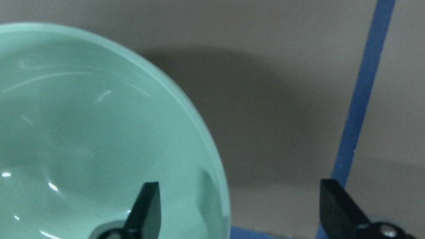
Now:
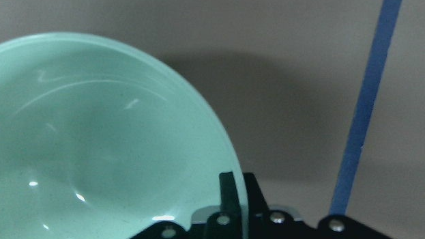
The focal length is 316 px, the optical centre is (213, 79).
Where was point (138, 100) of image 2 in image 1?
[130, 101]
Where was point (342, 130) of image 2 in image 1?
[334, 134]
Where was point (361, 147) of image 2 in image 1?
[353, 151]
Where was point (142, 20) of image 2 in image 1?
[136, 21]
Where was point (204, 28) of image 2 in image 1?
[198, 29]
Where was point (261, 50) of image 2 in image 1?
[255, 53]
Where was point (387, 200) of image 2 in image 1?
[380, 204]
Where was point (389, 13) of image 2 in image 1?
[382, 17]
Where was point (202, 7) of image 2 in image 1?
[197, 9]
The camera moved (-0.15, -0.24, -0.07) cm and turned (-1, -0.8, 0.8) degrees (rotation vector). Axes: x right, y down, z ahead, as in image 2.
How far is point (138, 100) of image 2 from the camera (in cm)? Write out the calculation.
In image 1: (130, 101)
Lens distortion: small
Corrected for the turn = (130, 101) rotated by (1, 0.8, -0.8) degrees = (135, 97)
Shift in x = 135 - 138 = -3 px, too small to triangulate
Estimated depth: about 18.2 cm
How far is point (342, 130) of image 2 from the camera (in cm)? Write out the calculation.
In image 1: (334, 134)
Lens distortion: small
Corrected for the turn = (334, 134) rotated by (1, 0.8, -0.8) degrees = (339, 127)
Shift in x = 339 - 342 = -3 px, too small to triangulate
Estimated depth: about 18.6 cm
